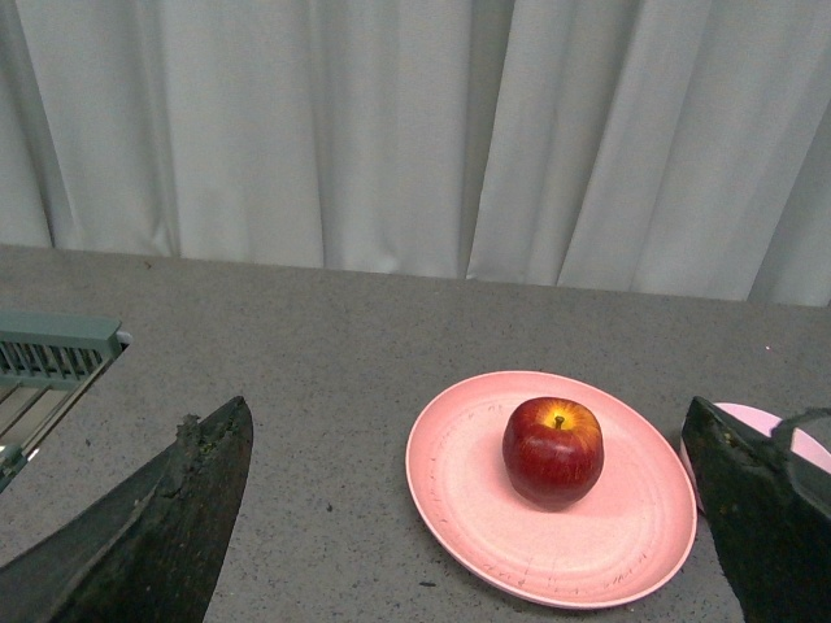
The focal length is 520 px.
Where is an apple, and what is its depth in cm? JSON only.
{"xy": [552, 440], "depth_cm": 37.8}
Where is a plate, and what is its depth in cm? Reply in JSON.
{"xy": [601, 552], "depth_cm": 38.2}
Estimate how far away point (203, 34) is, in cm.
58.3
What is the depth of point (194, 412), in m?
0.49
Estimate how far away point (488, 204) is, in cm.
65.8
